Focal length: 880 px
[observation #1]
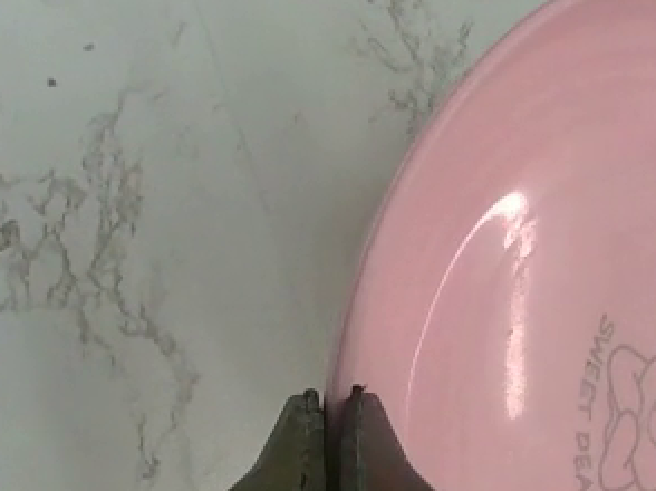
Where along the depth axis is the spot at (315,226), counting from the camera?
About 388 millimetres.
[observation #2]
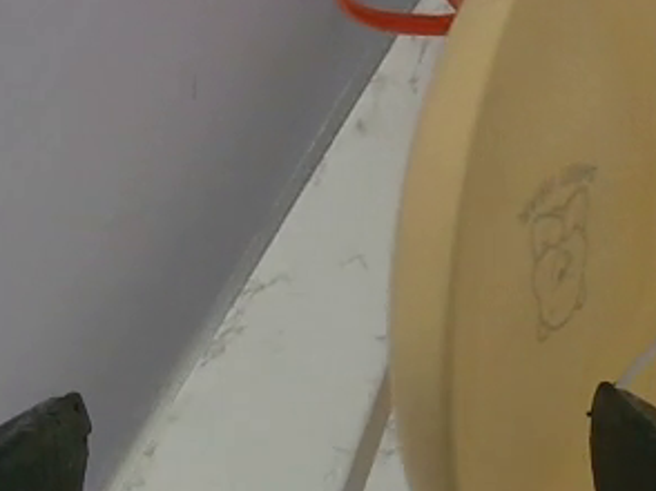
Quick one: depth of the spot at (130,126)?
About 422 millimetres.
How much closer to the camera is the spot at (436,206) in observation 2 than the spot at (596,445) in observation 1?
44 millimetres.
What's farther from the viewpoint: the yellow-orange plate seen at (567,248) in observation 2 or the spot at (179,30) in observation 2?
The spot at (179,30) in observation 2.
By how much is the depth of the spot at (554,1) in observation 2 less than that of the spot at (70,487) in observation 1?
115 millimetres.
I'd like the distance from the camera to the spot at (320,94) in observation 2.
About 497 millimetres.
